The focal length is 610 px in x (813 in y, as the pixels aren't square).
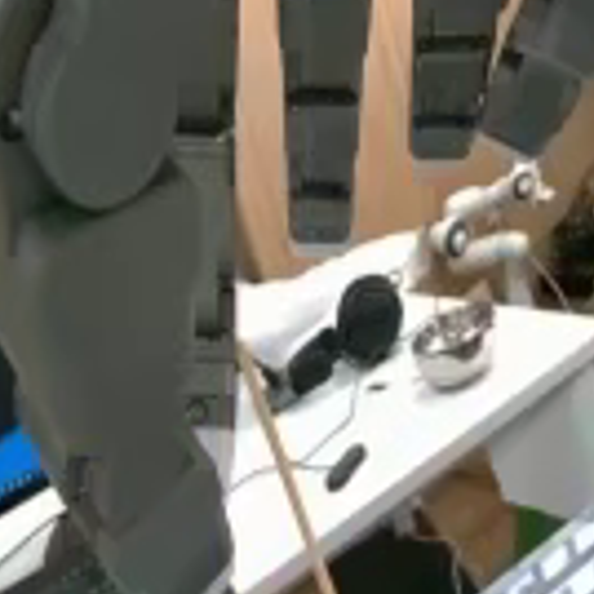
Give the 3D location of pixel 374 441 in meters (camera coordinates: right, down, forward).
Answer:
(0.096, 0.136, 0.756)

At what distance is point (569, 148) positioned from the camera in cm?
308.9

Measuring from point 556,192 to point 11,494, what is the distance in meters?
2.819

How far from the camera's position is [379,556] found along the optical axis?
106.0cm

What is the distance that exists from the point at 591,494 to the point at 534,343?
15.6cm

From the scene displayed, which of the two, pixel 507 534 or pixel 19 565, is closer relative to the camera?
pixel 19 565

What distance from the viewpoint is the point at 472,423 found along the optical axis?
2.253ft

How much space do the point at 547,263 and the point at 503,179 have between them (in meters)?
0.557

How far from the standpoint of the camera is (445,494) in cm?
214.7

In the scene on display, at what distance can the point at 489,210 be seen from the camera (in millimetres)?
2737

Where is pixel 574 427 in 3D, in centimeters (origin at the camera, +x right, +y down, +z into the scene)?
(33.4, 11.9, 73.1)

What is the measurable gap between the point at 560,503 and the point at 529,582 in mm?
448

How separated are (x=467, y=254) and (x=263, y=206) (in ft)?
2.929

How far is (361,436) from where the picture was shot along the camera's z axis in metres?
0.785

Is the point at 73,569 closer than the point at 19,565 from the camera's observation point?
Yes

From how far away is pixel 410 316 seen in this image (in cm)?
108.2

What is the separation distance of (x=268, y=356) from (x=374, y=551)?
32.6 centimetres

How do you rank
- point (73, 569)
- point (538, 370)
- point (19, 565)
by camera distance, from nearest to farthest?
point (538, 370) → point (73, 569) → point (19, 565)

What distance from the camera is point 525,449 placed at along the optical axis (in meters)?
0.732

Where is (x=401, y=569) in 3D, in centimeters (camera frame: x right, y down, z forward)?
(17.2, 34.1, 99.7)

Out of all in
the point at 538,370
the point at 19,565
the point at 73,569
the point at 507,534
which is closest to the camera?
the point at 538,370

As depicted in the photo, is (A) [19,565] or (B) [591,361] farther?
(A) [19,565]

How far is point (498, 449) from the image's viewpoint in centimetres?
72.8
